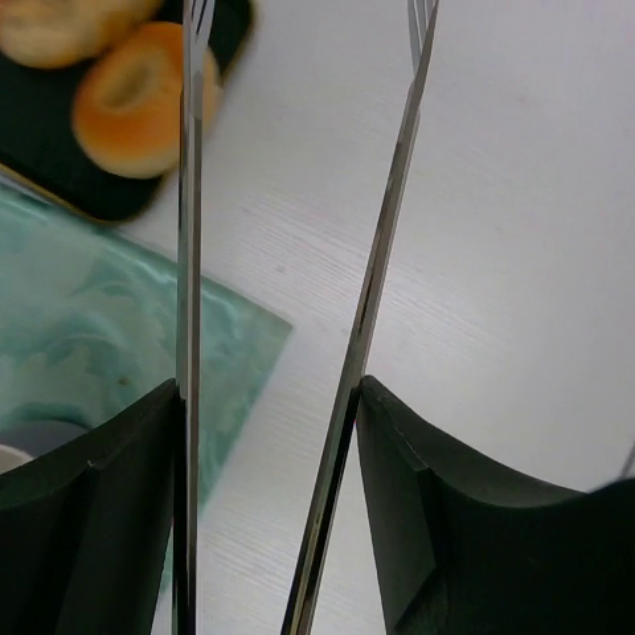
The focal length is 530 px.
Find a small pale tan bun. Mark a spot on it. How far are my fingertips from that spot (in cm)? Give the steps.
Where the fingertips would meet: at (271, 389), depth ≈ 14.9 cm
Small pale tan bun: at (126, 109), depth ≈ 29.7 cm
Ahead = object depth - fingertip depth = 29.7 - 14.9 = 14.8 cm
Right of the fingertips ≈ -8.8 cm
Down from the fingertips ≈ -14.0 cm
Straight-line distance = sqrt(ahead^2 + right^2 + down^2) = sqrt(14.8^2 + (-8.8)^2 + (-14.0)^2) = 22.2 cm
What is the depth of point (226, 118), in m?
0.350
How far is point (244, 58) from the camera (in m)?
0.350
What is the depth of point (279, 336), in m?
0.346
